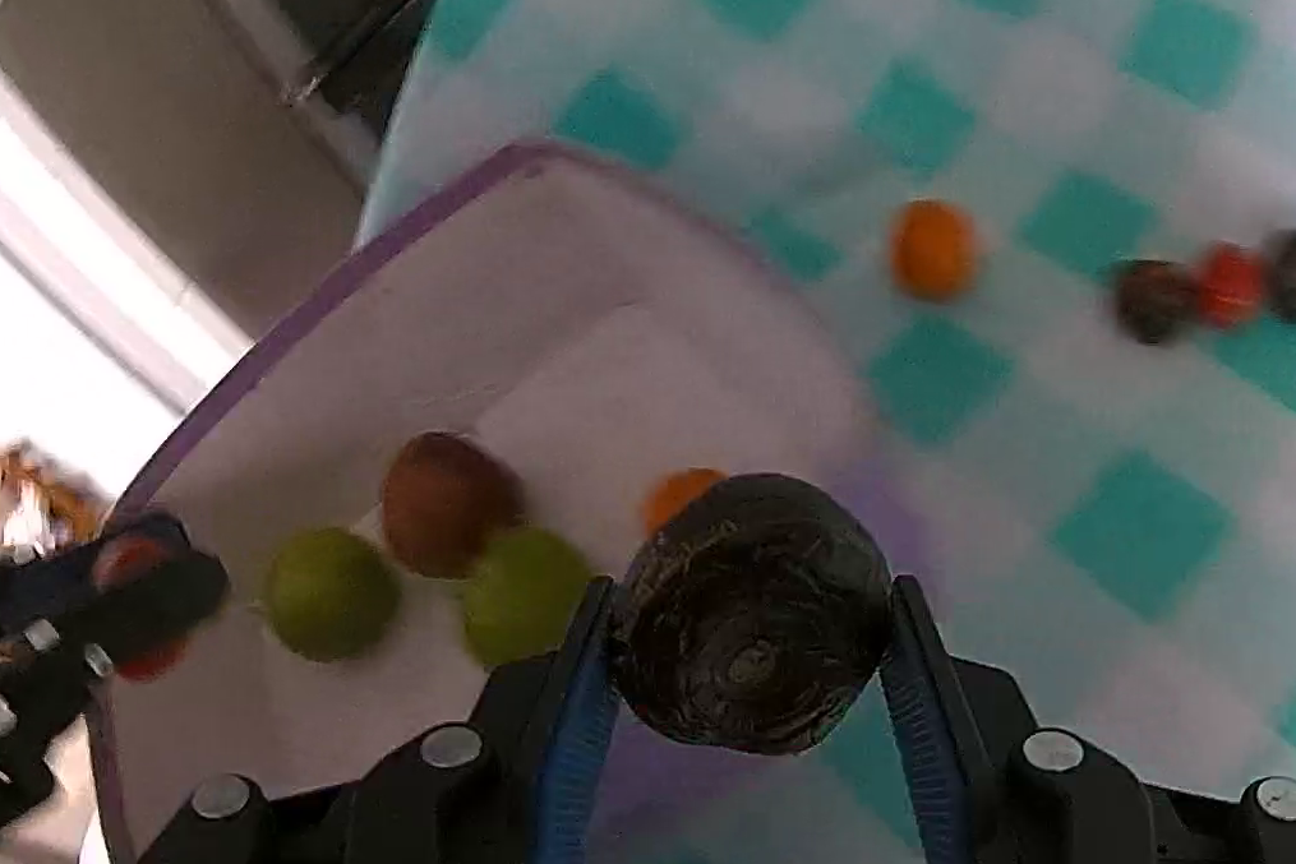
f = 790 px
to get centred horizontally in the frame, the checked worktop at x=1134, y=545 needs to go left.
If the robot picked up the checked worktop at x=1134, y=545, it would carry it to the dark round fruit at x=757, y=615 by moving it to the left in the frame.
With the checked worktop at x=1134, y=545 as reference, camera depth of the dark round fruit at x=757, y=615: closer.
